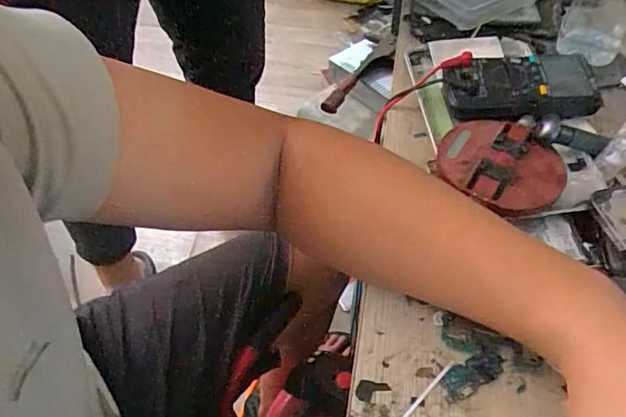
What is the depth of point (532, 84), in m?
0.419
